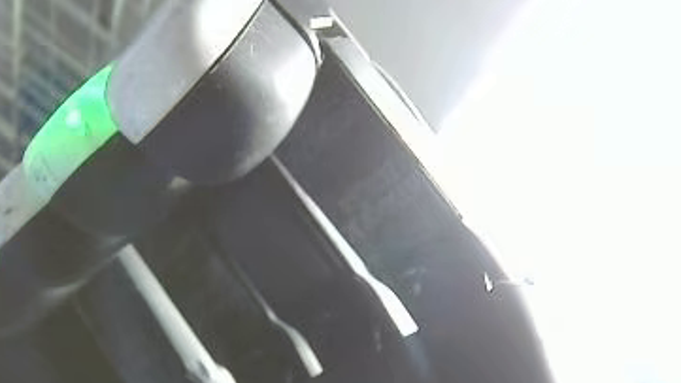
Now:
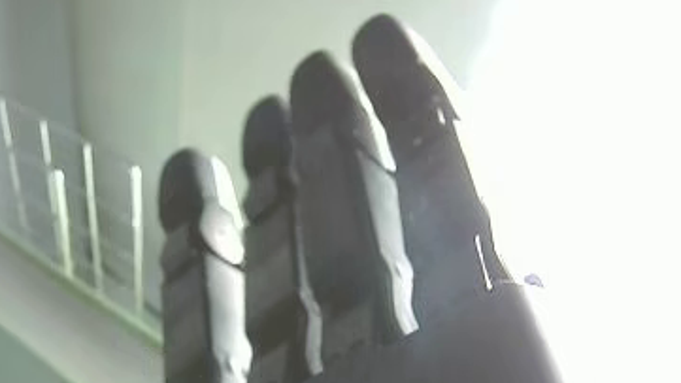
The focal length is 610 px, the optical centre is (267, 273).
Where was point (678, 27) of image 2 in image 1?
out of view
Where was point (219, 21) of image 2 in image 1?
out of view
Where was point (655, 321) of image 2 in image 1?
out of view
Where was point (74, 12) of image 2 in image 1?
out of view
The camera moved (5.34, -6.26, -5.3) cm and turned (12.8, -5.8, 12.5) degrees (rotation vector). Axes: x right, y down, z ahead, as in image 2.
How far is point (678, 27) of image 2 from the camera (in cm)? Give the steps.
Same point in image 1: out of view, so can't triangulate
Depth ≈ 32.5 cm
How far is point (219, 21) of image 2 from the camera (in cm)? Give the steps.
Same point in image 1: out of view, so can't triangulate
Depth ≈ 39.8 cm
